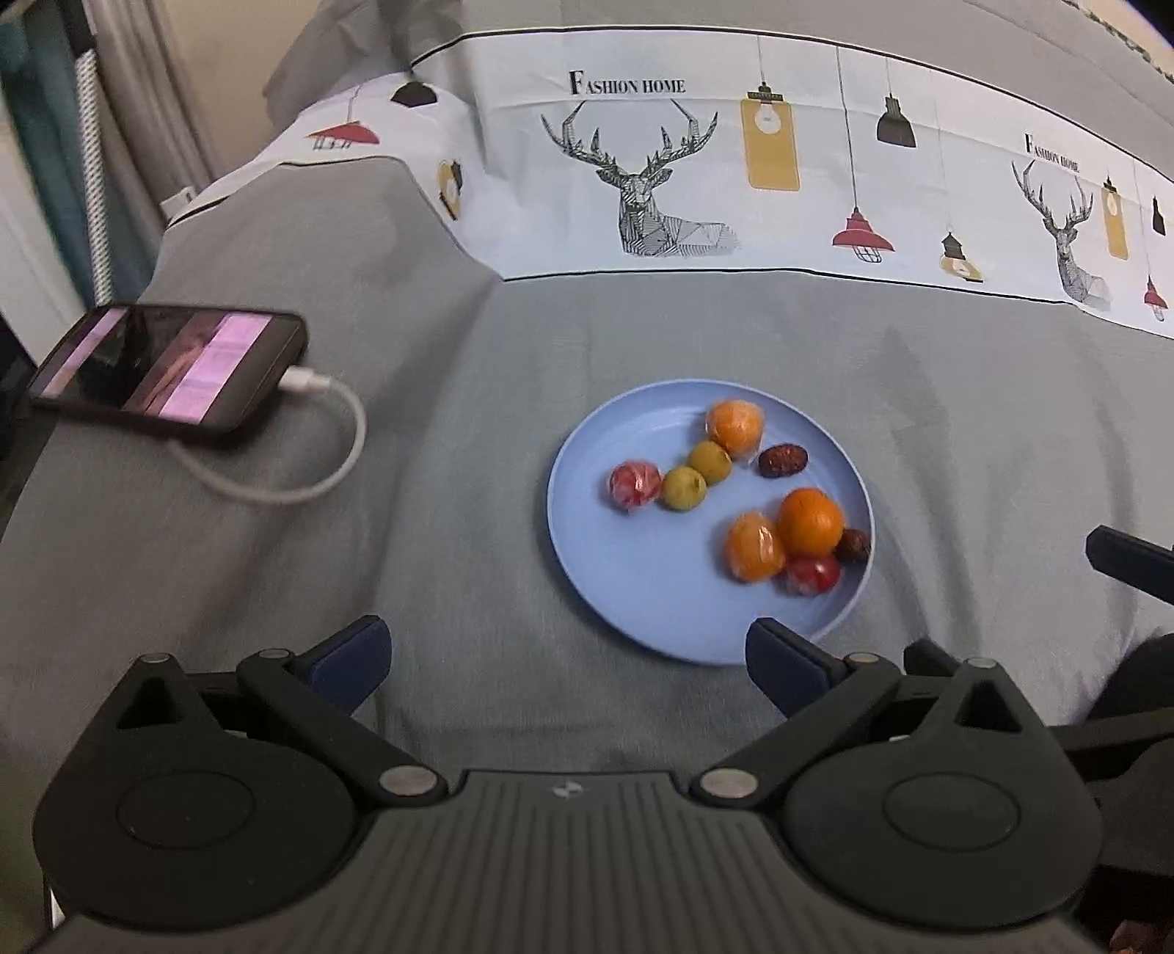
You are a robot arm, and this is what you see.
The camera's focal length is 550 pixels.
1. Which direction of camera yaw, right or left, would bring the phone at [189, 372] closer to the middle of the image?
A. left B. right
A.
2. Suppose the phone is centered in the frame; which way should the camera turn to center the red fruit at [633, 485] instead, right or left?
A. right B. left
A.
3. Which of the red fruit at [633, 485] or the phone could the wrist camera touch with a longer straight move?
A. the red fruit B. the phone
A.
